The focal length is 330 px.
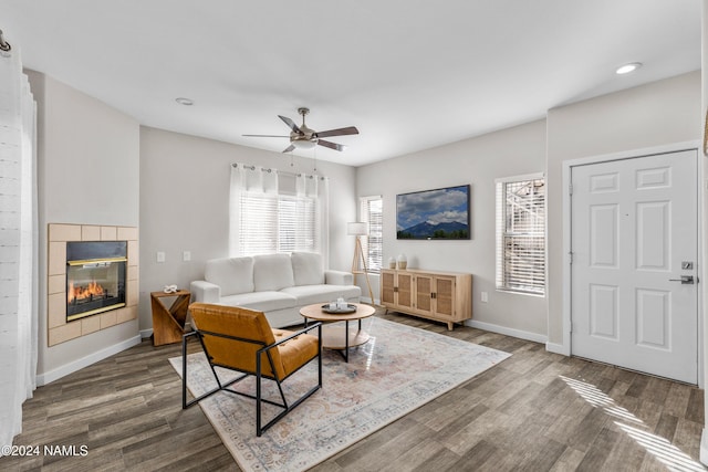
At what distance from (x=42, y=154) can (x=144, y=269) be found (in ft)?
5.77

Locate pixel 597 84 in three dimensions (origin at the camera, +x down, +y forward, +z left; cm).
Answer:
(-143, 313, -231)

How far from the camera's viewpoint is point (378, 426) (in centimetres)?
228

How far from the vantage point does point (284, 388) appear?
2832 mm

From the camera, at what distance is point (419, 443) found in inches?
82.9

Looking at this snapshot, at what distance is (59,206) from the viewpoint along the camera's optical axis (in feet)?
10.2

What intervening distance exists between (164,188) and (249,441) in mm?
3587

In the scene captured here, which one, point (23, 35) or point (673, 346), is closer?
point (23, 35)

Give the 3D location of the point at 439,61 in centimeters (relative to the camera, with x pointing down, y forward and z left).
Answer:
(-145, 274, -71)

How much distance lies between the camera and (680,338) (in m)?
2.96

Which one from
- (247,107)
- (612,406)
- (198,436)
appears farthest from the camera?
(247,107)

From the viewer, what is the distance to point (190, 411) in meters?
2.47

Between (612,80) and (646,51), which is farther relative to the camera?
(612,80)

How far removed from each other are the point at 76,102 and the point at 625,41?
4.81 m

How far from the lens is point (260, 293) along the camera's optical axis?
15.6 ft

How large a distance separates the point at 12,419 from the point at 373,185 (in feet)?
17.9

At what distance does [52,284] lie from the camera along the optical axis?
305 centimetres

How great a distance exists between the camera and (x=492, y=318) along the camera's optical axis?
4.59 m

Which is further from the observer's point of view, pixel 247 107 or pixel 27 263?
pixel 247 107

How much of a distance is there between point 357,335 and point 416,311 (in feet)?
5.33

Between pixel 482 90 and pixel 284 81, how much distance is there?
75.9 inches

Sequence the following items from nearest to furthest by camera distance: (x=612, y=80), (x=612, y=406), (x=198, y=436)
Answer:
1. (x=198, y=436)
2. (x=612, y=406)
3. (x=612, y=80)

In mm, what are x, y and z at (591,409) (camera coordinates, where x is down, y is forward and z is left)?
(1321, 2516, -1805)
